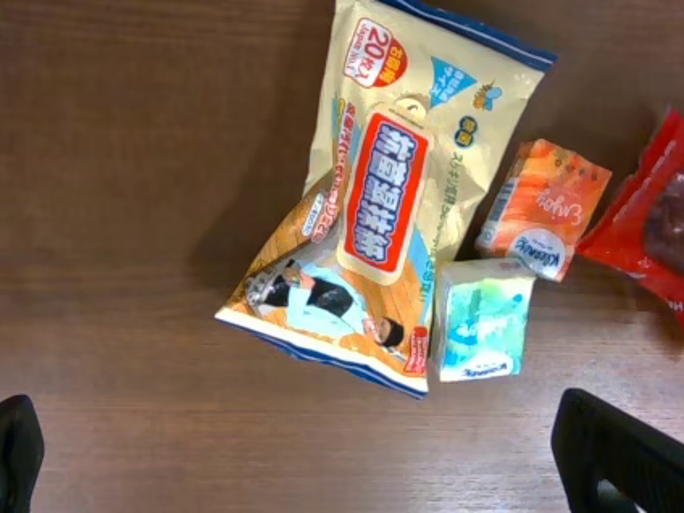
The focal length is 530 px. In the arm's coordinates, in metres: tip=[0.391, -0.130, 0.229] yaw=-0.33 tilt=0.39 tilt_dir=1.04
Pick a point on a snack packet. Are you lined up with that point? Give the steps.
Snack packet: pixel (431, 81)
Going straight down, the gripper lands at: (271, 273)
Error right in the image ≈ 0.093 m
Error up in the image ≈ 0.109 m
Image right, in the arm's axes = (cos(yaw), sin(yaw)) = (cos(-0.33), sin(-0.33)) = (0.946, -0.324)
Image up, in the arm's axes = (-sin(yaw), cos(yaw)) = (0.324, 0.946)
Move = error right · image right + error up · image up = 0.093 · (0.946, -0.324) + 0.109 · (0.324, 0.946) = (0.123, 0.073) m
Goal = tip + move = (0.391, -0.130) + (0.123, 0.073) = (0.514, -0.057) m
Length of the move = √(0.123² + 0.073²) = 0.143 m
Lined up (within 0.02 m)? 0.143 ≥ 0.02, so no
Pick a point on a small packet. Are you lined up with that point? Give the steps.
Small packet: pixel (552, 187)
Going straight down, the gripper lands at: (271, 273)
Error right in the image ≈ 0.170 m
Error up in the image ≈ 0.049 m
Image right, in the arm's axes = (cos(yaw), sin(yaw)) = (cos(-0.33), sin(-0.33)) = (0.946, -0.324)
Image up, in the arm's axes = (-sin(yaw), cos(yaw)) = (0.324, 0.946)
Move = error right · image right + error up · image up = 0.170 · (0.946, -0.324) + 0.049 · (0.324, 0.946) = (0.177, -0.009) m
Goal = tip + move = (0.391, -0.130) + (0.177, -0.009) = (0.568, -0.139) m
Length of the move = √(0.177² + (-0.009)²) = 0.177 m
Lined up (within 0.02 m)? 0.177 ≥ 0.02, so no
